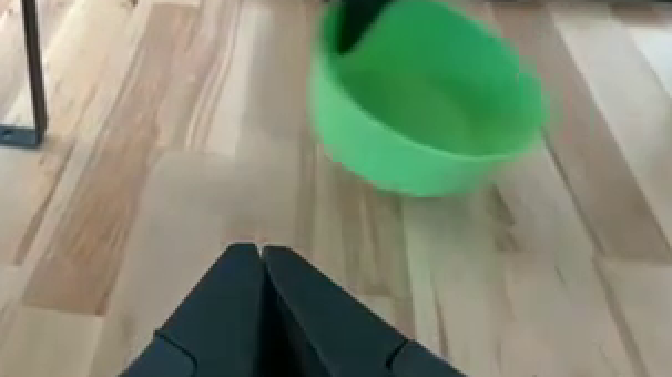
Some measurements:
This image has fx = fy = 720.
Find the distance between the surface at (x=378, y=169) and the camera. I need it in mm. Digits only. 363
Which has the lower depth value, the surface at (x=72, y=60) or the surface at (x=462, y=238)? surface at (x=462, y=238)
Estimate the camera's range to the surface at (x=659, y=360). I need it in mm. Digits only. 337
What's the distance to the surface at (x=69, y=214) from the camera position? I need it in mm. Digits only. 344
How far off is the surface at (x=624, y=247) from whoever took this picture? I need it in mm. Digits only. 389
